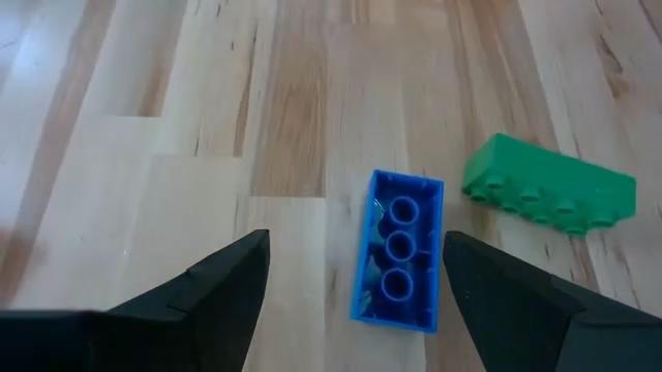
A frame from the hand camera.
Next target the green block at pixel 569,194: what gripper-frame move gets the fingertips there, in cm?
9.2 centimeters right, then 0.4 centimeters up, then 3.8 centimeters forward.
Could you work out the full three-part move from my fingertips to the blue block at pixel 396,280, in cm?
1.6 centimeters right, then 2.6 centimeters down, then 1.9 centimeters forward.
